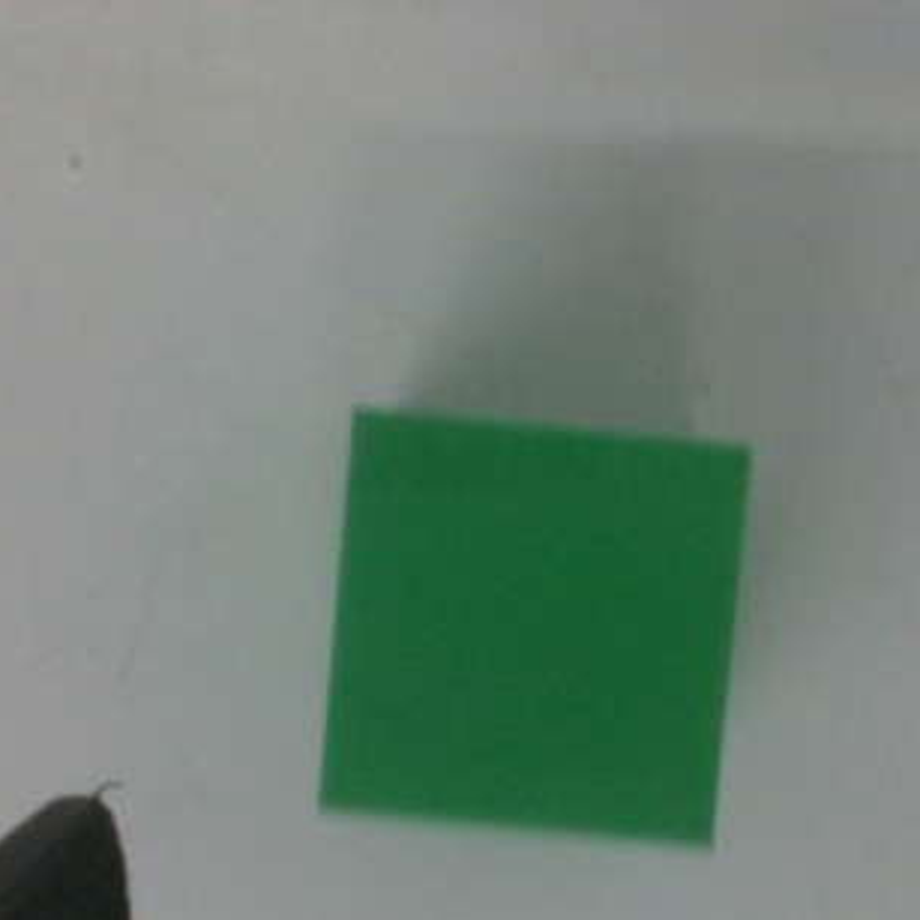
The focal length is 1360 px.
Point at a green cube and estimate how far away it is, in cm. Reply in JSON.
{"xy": [540, 627], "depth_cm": 17.1}
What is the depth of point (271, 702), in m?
0.216
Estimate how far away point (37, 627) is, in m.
0.215
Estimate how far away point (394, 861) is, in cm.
21.8
